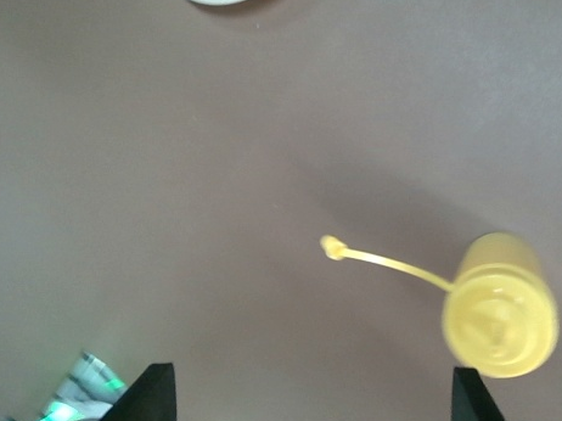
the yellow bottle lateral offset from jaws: 9 centimetres to the right
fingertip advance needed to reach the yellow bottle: 9 centimetres
